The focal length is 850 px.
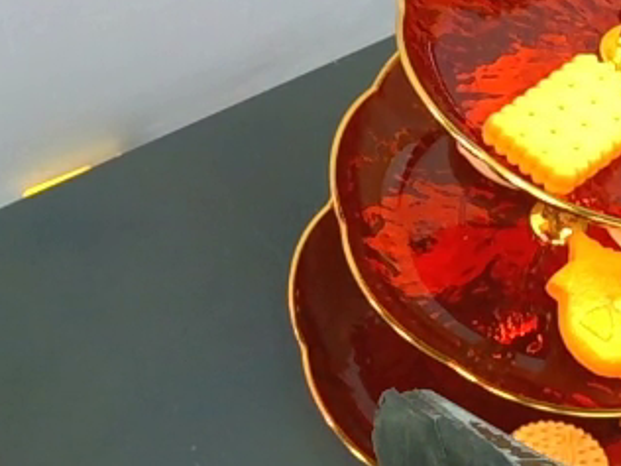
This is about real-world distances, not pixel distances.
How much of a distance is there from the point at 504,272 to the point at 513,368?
51 millimetres

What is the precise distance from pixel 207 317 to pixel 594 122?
10.99 inches

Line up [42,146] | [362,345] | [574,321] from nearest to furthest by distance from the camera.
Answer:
[574,321]
[362,345]
[42,146]

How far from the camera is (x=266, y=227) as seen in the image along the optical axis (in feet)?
1.70

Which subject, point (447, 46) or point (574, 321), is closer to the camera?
point (447, 46)

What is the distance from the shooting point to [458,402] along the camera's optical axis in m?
0.45

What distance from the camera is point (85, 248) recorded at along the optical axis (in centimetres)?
51.4

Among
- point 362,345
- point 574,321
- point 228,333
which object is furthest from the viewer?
point 228,333

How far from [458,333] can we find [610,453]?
5.85 inches

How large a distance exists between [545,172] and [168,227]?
12.02 inches

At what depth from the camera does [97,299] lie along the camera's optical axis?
0.50 metres

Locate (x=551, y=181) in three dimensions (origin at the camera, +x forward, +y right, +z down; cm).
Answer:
(25.8, 6.8, -1.4)

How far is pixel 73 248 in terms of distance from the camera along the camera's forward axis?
51.5 cm

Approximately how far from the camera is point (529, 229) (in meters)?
0.38

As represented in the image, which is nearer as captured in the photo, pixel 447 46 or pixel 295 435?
pixel 447 46

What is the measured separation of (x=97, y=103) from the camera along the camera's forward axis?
1.890ft

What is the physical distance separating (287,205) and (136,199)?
96mm

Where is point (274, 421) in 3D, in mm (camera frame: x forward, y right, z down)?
(462, -21, 103)

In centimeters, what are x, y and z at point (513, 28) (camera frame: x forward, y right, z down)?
(29.5, 6.6, -6.7)

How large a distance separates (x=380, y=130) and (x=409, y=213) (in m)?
0.04

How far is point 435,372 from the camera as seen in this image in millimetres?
449

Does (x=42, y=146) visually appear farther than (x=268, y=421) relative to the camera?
Yes

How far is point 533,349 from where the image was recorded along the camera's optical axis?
34.6 centimetres
